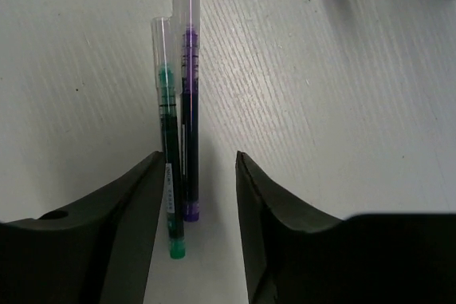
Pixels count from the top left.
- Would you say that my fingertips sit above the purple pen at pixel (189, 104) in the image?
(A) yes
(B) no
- B
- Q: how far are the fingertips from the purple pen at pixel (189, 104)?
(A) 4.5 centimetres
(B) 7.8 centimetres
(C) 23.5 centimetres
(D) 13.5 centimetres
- A
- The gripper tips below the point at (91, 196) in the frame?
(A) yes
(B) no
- B
